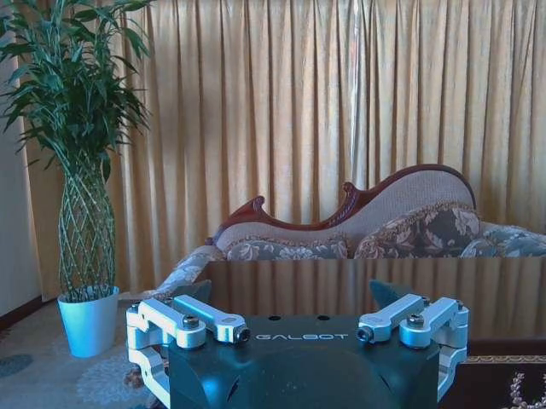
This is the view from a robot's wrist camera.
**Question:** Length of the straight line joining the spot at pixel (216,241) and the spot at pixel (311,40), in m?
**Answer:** 1.65 m

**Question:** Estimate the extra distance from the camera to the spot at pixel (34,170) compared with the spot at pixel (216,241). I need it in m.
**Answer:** 0.48 m

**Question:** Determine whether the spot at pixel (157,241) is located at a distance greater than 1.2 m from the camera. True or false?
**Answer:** True

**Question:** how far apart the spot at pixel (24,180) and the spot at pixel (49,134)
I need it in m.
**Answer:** 1.02 m

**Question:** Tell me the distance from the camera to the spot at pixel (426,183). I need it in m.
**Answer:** 2.06 m

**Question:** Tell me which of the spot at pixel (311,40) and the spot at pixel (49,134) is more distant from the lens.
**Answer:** The spot at pixel (311,40)

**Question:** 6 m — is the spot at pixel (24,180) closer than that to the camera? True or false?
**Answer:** True

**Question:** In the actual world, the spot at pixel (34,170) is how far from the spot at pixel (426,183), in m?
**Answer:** 2.82 m

